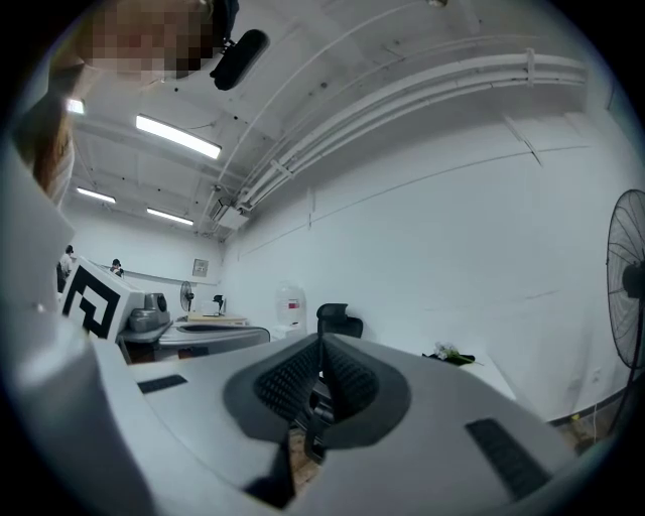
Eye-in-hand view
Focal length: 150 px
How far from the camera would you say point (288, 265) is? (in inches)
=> About 82.4 inches
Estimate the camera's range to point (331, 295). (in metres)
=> About 1.523 metres
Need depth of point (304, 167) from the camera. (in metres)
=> About 1.759 metres
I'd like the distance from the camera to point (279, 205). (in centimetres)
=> About 269.5 centimetres
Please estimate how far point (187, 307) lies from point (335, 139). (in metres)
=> About 4.746 metres
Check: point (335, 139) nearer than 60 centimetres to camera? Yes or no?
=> No
